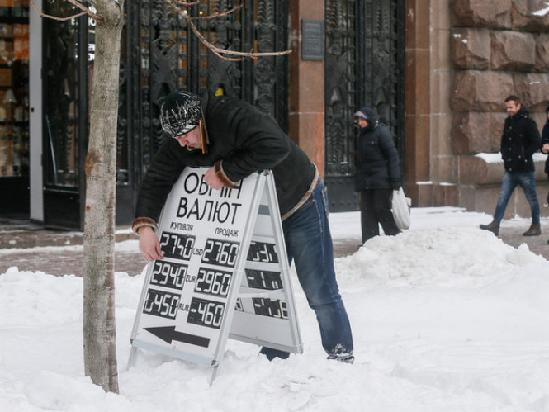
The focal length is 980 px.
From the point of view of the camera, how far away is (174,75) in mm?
12892

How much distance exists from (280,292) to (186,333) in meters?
0.54

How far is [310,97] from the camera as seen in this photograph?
45.3 ft

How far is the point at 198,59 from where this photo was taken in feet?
42.9

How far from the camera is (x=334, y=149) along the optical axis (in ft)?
47.3

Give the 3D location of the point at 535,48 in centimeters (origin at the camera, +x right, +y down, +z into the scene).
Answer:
(402, -243, 1509)

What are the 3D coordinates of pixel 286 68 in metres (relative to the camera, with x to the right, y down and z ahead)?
(0.16, -1.94, 13.87)

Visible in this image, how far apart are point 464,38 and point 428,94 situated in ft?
3.24

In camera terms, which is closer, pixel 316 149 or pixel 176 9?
pixel 176 9

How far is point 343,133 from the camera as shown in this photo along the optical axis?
47.5 ft

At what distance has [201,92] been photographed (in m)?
13.1

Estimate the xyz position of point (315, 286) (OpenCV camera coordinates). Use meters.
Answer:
(0.22, 0.42, 5.19)

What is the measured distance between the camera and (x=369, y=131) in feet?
35.7

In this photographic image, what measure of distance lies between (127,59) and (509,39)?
19.3ft

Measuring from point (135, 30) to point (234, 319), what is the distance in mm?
7647

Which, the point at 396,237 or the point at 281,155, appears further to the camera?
the point at 396,237

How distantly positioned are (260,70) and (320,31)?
1.04m

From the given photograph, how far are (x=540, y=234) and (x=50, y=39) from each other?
22.3 ft

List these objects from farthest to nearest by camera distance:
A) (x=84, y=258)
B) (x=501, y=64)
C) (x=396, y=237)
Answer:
(x=501, y=64) > (x=396, y=237) > (x=84, y=258)

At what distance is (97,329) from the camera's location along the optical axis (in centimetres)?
469

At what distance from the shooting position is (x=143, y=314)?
5364mm

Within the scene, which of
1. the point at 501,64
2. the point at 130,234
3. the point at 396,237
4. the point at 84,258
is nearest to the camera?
the point at 84,258

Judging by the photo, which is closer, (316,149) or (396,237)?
(396,237)
